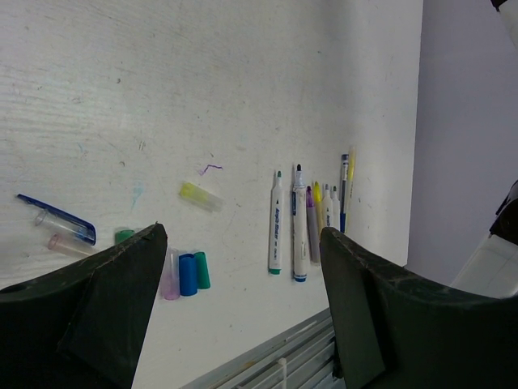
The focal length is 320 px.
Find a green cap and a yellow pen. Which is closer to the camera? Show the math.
Green cap: pixel (204, 281), depth ~ 27.0 cm
Yellow pen: pixel (316, 186), depth ~ 39.8 cm
Compare the depths: 27.0 < 39.8
Answer: green cap
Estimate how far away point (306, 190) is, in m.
0.387
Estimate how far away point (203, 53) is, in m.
0.264
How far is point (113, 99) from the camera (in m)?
0.212
